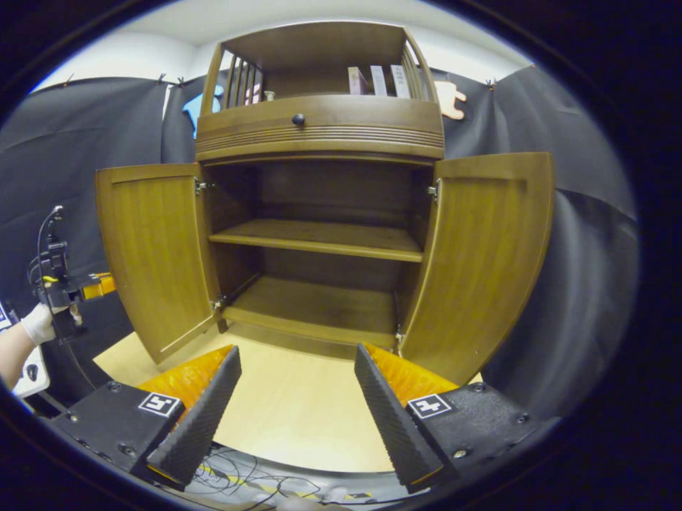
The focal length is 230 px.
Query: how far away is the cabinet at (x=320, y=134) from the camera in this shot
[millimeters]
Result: The depth is 400 millimeters.
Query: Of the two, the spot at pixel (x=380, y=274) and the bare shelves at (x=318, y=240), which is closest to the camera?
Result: The bare shelves at (x=318, y=240), it seems.
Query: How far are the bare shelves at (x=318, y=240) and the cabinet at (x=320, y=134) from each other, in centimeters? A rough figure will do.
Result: About 27 centimeters, straight-line.
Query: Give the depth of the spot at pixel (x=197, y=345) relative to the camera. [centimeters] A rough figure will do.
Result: Estimated at 58 centimeters.
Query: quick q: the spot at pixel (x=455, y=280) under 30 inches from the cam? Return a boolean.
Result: True
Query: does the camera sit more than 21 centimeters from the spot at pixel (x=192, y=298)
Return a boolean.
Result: True
